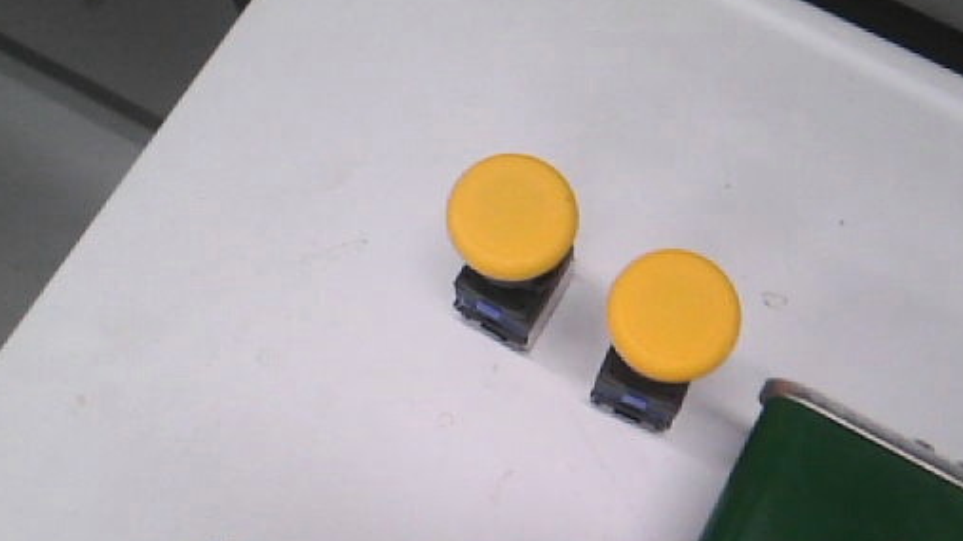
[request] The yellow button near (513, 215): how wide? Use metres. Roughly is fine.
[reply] About 0.04m.
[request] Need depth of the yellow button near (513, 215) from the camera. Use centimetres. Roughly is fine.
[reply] About 27cm.
